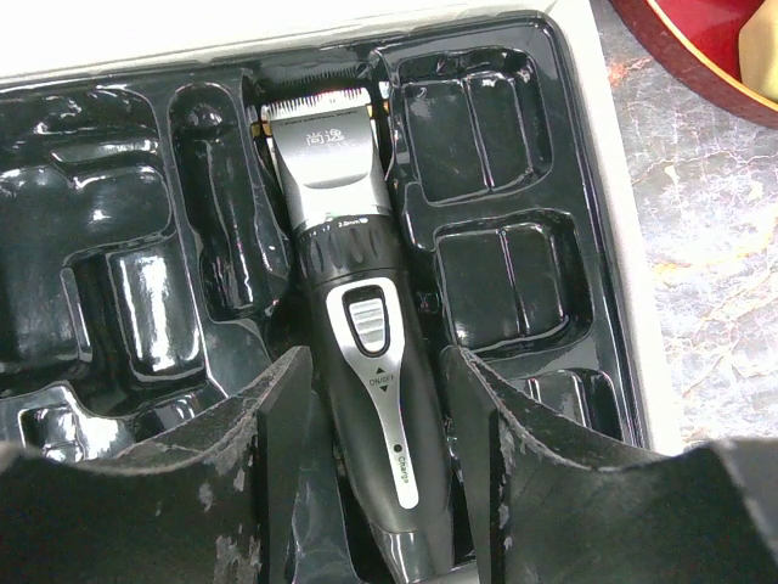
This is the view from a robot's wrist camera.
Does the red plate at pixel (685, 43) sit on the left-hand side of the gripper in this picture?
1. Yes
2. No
2.
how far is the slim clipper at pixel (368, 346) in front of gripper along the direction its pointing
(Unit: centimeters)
1.1 cm
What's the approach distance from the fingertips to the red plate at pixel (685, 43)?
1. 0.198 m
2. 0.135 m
2.
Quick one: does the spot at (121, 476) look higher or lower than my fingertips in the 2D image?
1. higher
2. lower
2.
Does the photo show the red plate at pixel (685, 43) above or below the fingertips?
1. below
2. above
2.
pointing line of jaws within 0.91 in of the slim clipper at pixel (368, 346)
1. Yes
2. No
1.
